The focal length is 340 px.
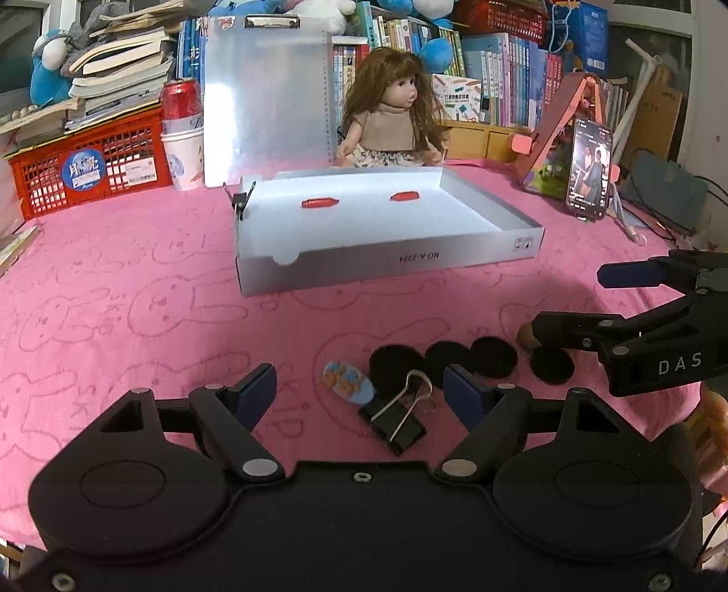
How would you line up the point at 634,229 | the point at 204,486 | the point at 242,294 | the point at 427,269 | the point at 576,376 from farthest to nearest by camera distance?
1. the point at 634,229
2. the point at 427,269
3. the point at 242,294
4. the point at 576,376
5. the point at 204,486

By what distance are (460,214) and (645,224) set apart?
452 millimetres

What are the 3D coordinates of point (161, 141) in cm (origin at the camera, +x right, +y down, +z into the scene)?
(-34.3, -24.7, 47.1)

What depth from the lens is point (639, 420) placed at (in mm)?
163

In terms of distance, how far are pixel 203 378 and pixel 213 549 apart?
170mm

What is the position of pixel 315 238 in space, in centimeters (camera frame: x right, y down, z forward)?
(-4.7, -4.8, 34.0)

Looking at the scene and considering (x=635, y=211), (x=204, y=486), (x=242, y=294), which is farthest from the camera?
(x=635, y=211)

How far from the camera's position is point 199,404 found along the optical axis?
0.083 m

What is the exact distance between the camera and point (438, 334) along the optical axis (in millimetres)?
235

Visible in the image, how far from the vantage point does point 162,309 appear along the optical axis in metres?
0.238

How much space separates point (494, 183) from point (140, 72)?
656 mm

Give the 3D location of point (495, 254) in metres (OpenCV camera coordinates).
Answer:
(0.130, -0.031, 0.314)

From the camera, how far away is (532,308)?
26.5 cm

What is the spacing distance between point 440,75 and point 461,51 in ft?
0.403

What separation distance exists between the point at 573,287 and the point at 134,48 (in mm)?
710

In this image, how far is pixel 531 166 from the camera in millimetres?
515

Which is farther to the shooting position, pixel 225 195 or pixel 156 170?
pixel 156 170

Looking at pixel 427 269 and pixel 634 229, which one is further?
pixel 634 229

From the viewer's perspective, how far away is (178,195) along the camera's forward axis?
1.536 feet

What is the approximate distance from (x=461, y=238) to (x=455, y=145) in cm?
45.0

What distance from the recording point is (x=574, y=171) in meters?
0.448

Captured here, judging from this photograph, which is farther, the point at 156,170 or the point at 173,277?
the point at 156,170

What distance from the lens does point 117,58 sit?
35.3 centimetres
